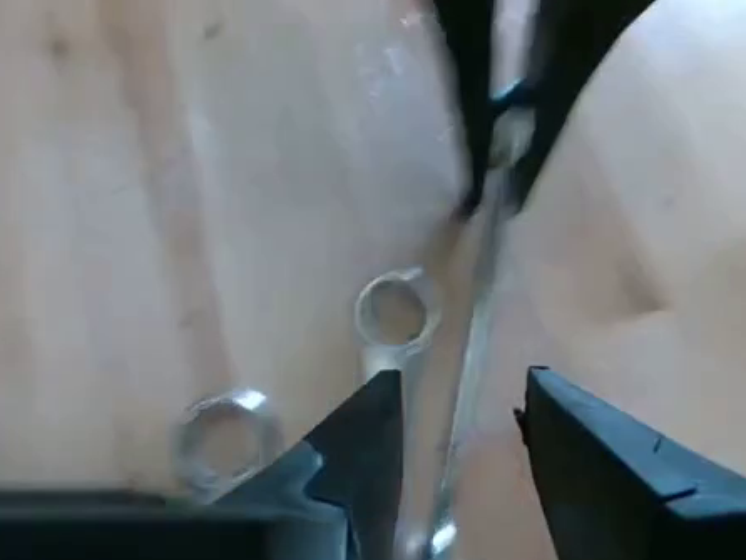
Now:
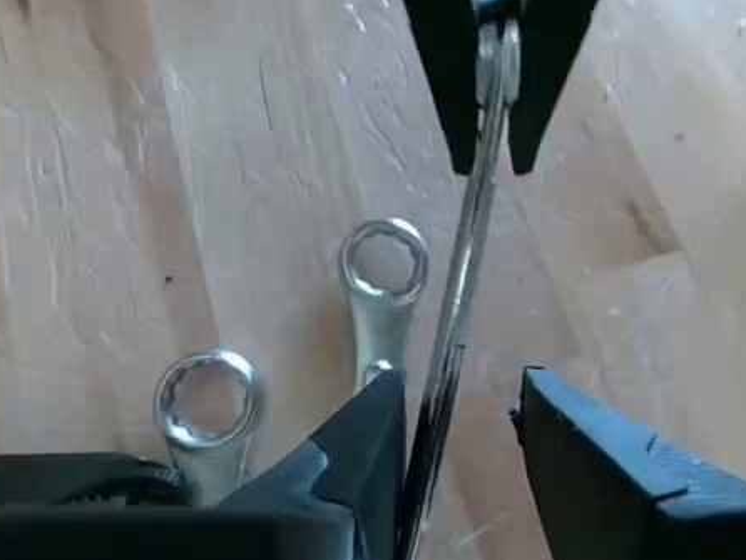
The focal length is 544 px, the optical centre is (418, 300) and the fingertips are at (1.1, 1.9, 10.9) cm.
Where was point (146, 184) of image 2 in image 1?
[169, 228]
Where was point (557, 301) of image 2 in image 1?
[553, 355]
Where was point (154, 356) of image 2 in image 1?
[171, 397]
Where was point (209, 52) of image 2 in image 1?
[235, 107]
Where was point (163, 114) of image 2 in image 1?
[190, 161]
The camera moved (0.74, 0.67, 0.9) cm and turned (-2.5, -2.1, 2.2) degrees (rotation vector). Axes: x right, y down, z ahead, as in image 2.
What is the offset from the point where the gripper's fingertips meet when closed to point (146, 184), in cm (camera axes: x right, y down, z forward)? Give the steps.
In image 1: (169, 228)
Lens distortion: small
Corrected for the turn = (169, 228) rotated by (2.5, 2.1, -2.2) degrees = (188, 214)
Disparity in x = 188 − 146 = 42 px
Pixels from centre = 188 − 418 = -230 px
Depth = (focal length × move right − pixels from centre × move ahead) ÷ disparity = (544 × 0.74 − (-230) × 0.9) ÷ 42 = (402.56 − (-207)) ÷ 42 = 609.56 ÷ 42 = 14.5 cm
Right of the camera = (x − centre x) × depth ÷ focal length = (146 − 418) × 14.5 ÷ 544 = -7.2 cm
Down from the camera = (y − centre y) × depth ÷ focal length = (184 − 300) × 14.5 ÷ 544 = -3.1 cm
From the fingertips = (right, down, depth) − fingertips = (-7.2, -3.1, 14.5) − (1.1, 1.9, 10.9) = (-8.3, -5.0, 3.6) cm
Would closing now pinch that exact spot? no
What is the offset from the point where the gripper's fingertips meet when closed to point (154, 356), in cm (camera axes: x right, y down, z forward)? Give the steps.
In image 1: (171, 397)
Lens distortion: small
Corrected for the turn = (171, 397) rotated by (2.5, 2.1, -2.2) degrees = (200, 380)
Disparity in x = 200 − 154 = 46 px
Pixels from centre = 200 − 418 = -218 px
Depth = (focal length × move right − pixels from centre × move ahead) ÷ disparity = (544 × 0.74 − (-218) × 0.9) ÷ 46 = (402.56 − (-196.2)) ÷ 46 = 598.76 ÷ 46 = 13.0 cm
Right of the camera = (x − centre x) × depth ÷ focal length = (154 − 418) × 13.0 ÷ 544 = -6.3 cm
Down from the camera = (y − centre y) × depth ÷ focal length = (356 − 300) × 13.0 ÷ 544 = 1.3 cm
From the fingertips = (right, down, depth) − fingertips = (-6.3, 1.3, 13.0) − (1.1, 1.9, 10.9) = (-7.4, -0.6, 2.1) cm
Would closing now pinch that exact spot? no
